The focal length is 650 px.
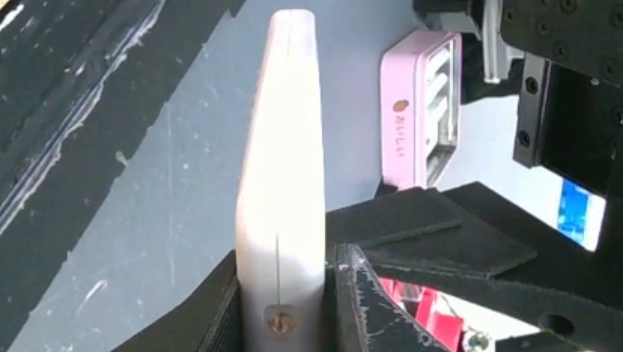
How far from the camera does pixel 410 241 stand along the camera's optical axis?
19.3 cm

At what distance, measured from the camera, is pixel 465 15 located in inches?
35.04

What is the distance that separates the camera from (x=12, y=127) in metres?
0.307

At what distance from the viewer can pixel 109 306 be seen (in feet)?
1.254

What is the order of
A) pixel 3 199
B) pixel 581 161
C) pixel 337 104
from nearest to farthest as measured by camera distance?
1. pixel 581 161
2. pixel 3 199
3. pixel 337 104

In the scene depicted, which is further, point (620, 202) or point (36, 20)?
point (36, 20)

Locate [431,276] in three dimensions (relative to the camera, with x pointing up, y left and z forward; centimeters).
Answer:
(-2.8, -3.4, 18.3)

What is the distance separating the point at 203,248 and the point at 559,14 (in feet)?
1.107

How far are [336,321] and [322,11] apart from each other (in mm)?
530

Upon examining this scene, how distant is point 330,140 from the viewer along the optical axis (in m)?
0.672

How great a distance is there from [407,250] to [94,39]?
233 millimetres

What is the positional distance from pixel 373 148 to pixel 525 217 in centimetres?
60.4

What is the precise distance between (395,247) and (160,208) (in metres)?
0.256

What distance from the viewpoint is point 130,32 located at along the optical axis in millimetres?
372

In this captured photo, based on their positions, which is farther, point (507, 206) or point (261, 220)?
point (507, 206)

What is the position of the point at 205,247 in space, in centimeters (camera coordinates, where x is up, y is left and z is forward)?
(-5.1, 7.6, 47.1)

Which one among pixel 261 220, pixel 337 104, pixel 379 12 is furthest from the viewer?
pixel 379 12

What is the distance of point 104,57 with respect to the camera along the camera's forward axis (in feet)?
1.165

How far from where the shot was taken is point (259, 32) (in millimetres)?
502

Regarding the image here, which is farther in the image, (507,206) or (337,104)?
(337,104)

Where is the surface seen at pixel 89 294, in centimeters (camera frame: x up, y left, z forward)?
(-6.5, 12.3, 36.5)

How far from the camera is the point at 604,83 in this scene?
7.64 inches

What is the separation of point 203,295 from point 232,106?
382mm
